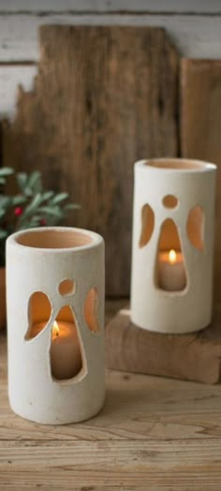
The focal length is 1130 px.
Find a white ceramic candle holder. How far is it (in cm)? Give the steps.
Position in the image: (55, 324)
Opposite edges: (53, 229), (57, 424)
Size in the image = √((57 - 53)² + (424 - 229)²) = 195 px
Actual size ≈ 20.3 cm
Distance = focal length · actual size / size in the image = 1130 · 20.3 / 195 = 117.6 cm
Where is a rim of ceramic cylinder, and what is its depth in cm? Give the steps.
Position in the image: (54, 232)
Opposite edges: (7, 240), (102, 239)
Size in the image = √((102 - 7)² + (240 - 239)²) = 95 px
Actual size ≈ 10.3 cm
Distance = focal length · actual size / size in the image = 1130 · 10.3 / 95 = 122.5 cm
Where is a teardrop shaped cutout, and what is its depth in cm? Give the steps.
Position in the image: (65, 347)
Opposite edges: (65, 305), (65, 379)
Size in the image = 379 - 305 = 74 px
Actual size ≈ 7.8 cm
Distance = focal length · actual size / size in the image = 1130 · 7.8 / 74 = 119.1 cm
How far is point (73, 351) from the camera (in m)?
1.203
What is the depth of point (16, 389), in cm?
119.1
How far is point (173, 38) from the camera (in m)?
1.470
